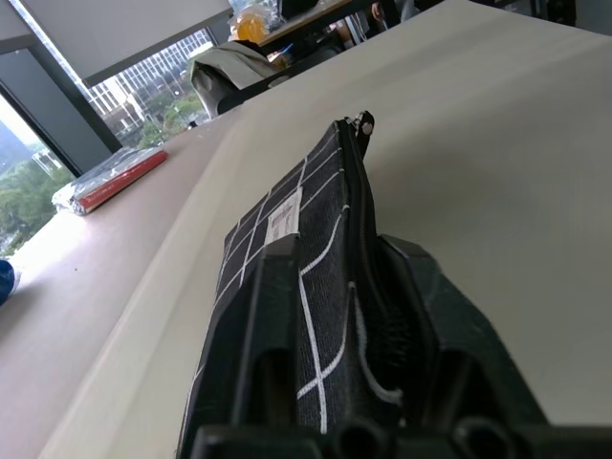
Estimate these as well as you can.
distance to the spot at (175, 260) minus distance to the spot at (119, 395):
97 mm
viewer distance to the spot at (291, 26):
1112 mm
the spot at (360, 272) z-depth:
91 mm
the spot at (360, 233) z-depth:
105 mm
the spot at (318, 407) depth:
85 mm
